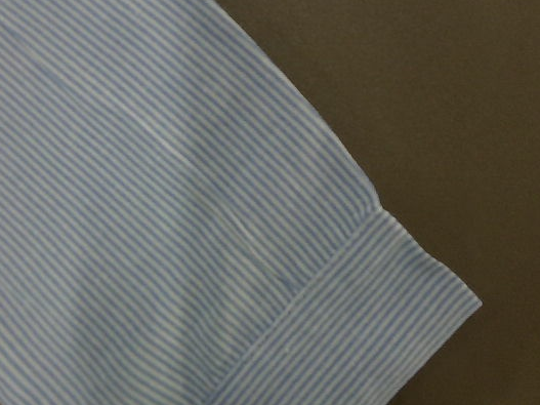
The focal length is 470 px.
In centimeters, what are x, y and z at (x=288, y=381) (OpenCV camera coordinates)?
(0.5, 5.3, 14.2)

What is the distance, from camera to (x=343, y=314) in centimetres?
14.2

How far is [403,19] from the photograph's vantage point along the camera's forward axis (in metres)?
0.144

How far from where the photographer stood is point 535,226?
0.472ft

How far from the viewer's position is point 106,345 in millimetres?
146

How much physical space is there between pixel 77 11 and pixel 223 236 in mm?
84

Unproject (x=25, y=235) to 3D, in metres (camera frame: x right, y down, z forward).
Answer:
(-0.077, 0.010, 0.149)

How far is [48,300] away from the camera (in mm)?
148

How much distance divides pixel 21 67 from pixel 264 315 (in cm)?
10.9

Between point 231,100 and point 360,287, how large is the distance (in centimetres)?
6.8

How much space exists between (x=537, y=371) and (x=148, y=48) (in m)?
0.155

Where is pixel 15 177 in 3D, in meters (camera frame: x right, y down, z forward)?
(-0.080, -0.008, 0.150)

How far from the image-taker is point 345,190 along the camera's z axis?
14.1 centimetres

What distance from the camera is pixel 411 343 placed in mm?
142

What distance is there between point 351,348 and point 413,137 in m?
0.066

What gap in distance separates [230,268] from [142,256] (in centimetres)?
2.7

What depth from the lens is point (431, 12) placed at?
0.470 ft

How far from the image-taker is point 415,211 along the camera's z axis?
5.71 inches
